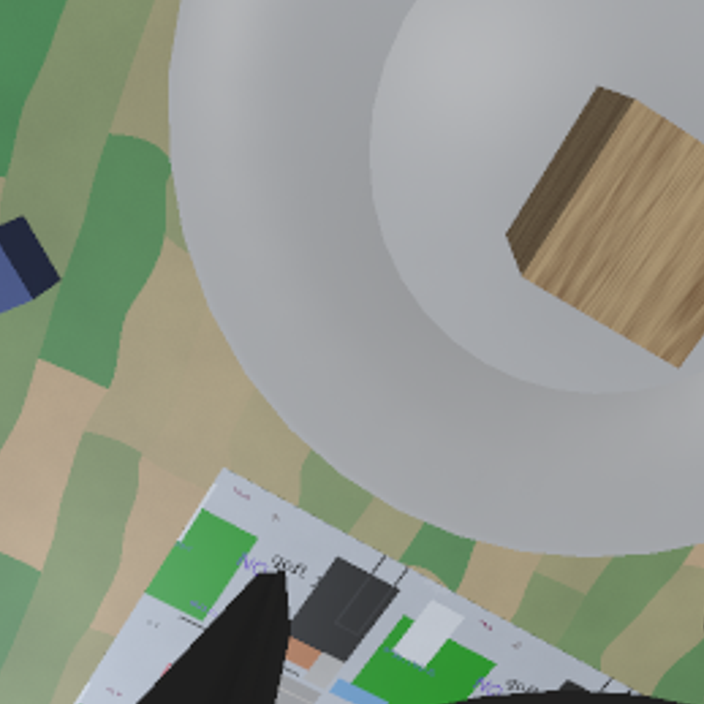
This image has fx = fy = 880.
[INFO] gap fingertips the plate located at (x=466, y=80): 16 cm
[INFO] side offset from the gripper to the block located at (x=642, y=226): Right 4 cm
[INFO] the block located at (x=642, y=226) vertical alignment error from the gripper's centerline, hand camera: Up 4 cm
